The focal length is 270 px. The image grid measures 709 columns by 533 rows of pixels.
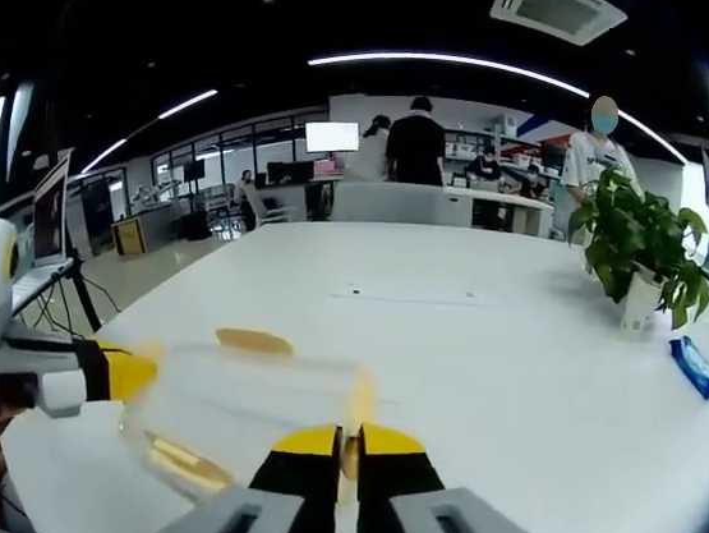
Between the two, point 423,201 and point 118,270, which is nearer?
point 423,201

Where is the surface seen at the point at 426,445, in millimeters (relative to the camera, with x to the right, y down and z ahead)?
(65, 154, 192)

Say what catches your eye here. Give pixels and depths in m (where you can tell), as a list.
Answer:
- white round table [472, 350]: 0.313 m
- potted green plant [636, 253]

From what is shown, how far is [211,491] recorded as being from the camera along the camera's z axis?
13.0cm

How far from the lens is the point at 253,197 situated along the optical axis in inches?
95.22

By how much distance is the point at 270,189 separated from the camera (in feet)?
14.688

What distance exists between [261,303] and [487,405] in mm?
383

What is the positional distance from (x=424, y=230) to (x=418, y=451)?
89.3cm

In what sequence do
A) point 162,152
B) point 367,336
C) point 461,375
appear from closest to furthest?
point 461,375 → point 367,336 → point 162,152

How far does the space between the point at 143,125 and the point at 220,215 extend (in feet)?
8.287

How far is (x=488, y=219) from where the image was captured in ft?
11.531

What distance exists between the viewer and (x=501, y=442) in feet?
0.592

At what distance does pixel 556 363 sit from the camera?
267 millimetres

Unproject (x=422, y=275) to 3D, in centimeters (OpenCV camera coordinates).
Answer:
(14.0, 1.7, 54.5)

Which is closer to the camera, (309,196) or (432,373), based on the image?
(432,373)

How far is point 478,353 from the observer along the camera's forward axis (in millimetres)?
307

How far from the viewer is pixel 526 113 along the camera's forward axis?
392.8cm

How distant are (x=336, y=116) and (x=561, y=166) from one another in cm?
399.4
